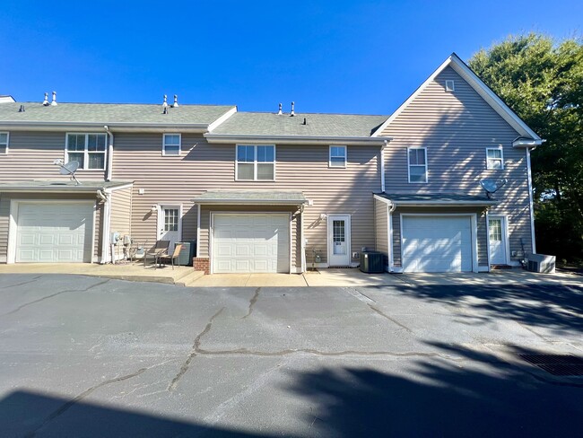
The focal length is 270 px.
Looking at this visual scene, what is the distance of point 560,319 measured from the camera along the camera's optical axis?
18.1 feet

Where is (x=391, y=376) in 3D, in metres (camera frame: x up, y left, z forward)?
(-1.89, -1.20, 3.29)

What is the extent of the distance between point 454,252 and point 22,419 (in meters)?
12.3

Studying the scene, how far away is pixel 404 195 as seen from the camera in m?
11.9

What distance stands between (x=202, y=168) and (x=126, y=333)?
8.34 meters

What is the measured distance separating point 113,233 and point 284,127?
852 centimetres

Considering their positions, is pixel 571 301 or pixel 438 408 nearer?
pixel 438 408

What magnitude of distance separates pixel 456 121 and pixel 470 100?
1.19m

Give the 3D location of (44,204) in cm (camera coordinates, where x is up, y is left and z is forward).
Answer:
(54, 906, 1005)

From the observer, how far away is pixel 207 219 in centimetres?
1036

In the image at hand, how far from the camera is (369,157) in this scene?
40.2ft

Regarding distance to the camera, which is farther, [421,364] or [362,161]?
[362,161]

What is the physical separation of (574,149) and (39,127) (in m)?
23.3

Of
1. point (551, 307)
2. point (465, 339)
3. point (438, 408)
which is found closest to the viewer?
point (438, 408)

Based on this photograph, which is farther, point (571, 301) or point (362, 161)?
point (362, 161)

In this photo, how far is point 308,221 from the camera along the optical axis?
1183cm

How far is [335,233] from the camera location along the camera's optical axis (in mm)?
11828

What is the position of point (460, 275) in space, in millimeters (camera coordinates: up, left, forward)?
(-2076, -6260, 10148)

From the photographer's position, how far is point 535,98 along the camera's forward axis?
15.9m

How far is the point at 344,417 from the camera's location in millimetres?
2539

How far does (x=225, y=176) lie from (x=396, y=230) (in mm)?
7415

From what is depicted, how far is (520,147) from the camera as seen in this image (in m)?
12.4

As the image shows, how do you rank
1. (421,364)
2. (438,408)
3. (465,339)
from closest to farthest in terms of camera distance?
(438,408) < (421,364) < (465,339)
